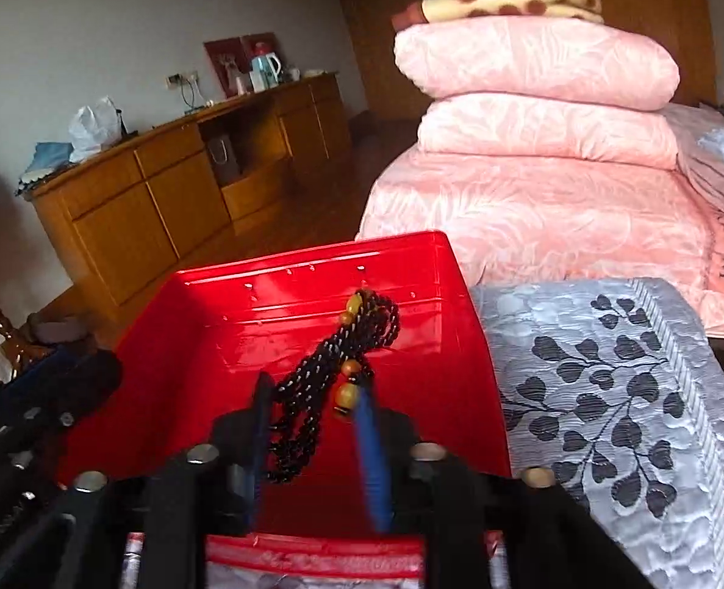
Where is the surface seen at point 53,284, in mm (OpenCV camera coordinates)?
(-1500, -43, 1382)

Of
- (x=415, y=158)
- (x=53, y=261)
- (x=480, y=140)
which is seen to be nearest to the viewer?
(x=480, y=140)

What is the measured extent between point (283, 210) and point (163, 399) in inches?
73.51

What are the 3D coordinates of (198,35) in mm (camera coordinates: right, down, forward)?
(-1020, -1726, 1868)

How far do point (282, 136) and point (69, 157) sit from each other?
1.257m

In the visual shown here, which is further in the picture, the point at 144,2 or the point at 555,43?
the point at 144,2

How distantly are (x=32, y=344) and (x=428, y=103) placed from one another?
3.787 metres

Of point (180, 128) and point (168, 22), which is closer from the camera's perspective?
point (180, 128)

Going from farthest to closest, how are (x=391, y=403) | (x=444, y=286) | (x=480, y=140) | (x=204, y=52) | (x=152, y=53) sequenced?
1. (x=204, y=52)
2. (x=152, y=53)
3. (x=480, y=140)
4. (x=444, y=286)
5. (x=391, y=403)

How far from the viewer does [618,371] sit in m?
0.219

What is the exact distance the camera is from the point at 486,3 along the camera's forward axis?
1.973 feet

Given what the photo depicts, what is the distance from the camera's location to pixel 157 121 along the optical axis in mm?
1769

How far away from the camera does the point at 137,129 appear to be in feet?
5.484

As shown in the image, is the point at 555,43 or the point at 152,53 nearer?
the point at 555,43

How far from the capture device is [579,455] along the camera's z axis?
18.1 centimetres

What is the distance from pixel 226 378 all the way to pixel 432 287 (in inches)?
7.43

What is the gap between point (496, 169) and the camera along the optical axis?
0.710m

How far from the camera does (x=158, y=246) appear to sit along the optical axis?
146.7cm

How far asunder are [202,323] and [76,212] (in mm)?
1246

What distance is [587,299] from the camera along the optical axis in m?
0.283

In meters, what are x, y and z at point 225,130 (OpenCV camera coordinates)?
(-0.741, -0.924, 1.858)

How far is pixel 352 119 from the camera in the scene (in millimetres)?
3524
